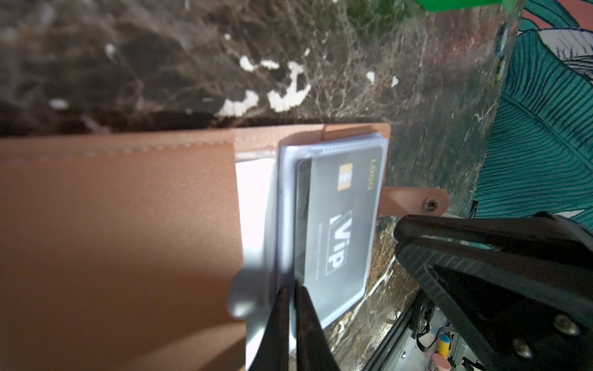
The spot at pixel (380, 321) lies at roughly 0.219 m from the camera.
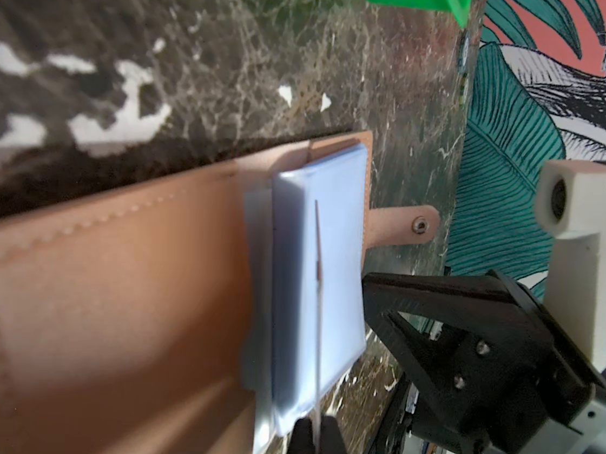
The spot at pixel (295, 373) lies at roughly 0.127 m from the camera.
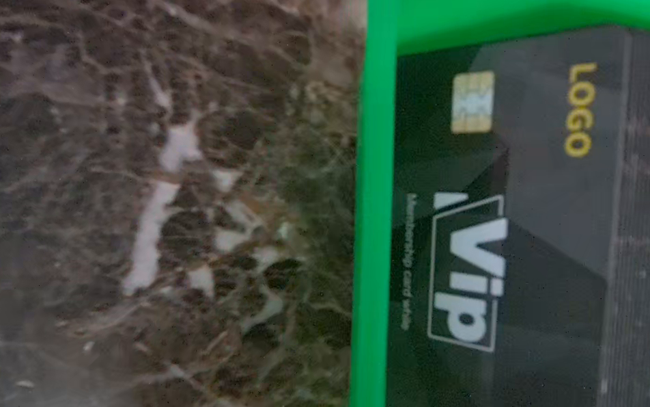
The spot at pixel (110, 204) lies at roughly 0.108 m from the camera.
